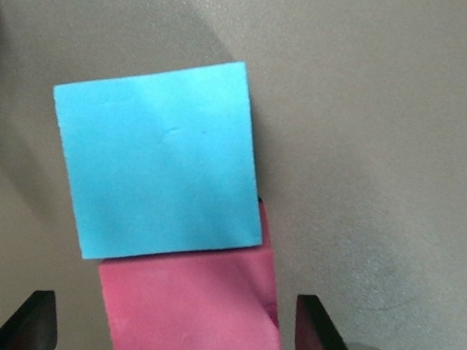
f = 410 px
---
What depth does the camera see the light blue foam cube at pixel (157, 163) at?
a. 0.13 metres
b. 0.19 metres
a

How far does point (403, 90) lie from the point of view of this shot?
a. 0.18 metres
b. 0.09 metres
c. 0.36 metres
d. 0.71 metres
a

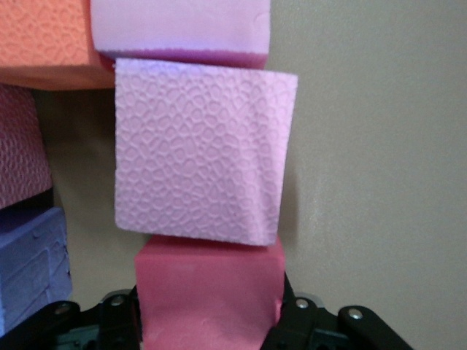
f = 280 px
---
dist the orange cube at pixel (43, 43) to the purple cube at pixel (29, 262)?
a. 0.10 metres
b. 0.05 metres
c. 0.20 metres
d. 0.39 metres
a

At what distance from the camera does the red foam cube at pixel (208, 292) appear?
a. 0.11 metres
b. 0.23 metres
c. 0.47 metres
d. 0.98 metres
a

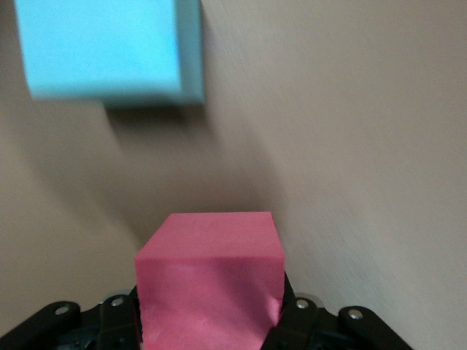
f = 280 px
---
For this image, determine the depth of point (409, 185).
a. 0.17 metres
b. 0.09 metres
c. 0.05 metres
a

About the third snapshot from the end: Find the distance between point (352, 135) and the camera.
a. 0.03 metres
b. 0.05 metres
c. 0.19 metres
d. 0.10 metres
c

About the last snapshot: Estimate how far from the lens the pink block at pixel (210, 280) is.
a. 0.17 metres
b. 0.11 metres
b

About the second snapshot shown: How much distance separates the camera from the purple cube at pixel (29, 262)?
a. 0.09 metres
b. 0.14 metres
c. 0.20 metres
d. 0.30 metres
b

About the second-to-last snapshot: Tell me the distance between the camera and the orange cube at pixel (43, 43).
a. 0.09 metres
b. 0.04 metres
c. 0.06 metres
a

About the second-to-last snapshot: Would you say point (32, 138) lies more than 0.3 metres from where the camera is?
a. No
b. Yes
a

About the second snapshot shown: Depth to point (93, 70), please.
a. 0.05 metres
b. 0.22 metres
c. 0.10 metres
c

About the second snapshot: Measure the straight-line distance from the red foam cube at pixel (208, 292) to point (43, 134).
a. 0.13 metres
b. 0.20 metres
a

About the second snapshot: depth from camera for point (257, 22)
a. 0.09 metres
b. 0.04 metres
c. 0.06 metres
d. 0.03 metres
a

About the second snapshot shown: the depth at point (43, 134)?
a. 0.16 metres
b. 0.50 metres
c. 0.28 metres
a

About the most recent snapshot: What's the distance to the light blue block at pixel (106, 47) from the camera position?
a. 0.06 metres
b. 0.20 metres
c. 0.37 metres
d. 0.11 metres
d

